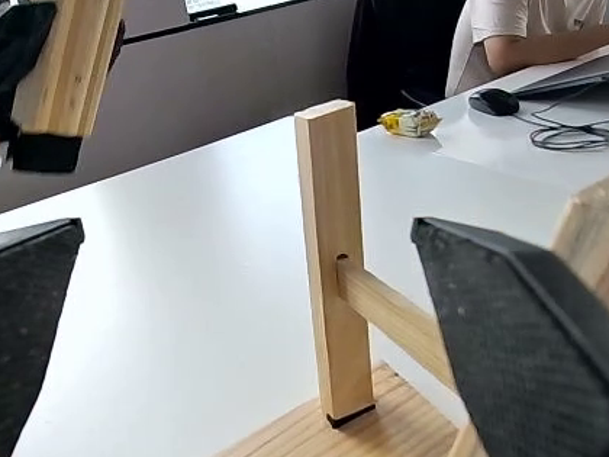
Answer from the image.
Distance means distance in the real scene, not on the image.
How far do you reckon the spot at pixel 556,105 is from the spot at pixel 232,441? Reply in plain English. approx 816mm
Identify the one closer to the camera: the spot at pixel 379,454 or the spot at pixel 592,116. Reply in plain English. The spot at pixel 379,454 is in front.
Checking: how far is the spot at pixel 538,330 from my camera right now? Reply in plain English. 65mm from the camera.
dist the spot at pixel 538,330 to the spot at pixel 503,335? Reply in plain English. Close to 9mm.
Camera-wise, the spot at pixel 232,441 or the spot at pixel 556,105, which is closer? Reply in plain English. Pretty sure it's the spot at pixel 232,441.
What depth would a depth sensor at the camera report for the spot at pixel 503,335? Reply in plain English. Depth: 73mm.
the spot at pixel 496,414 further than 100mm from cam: no
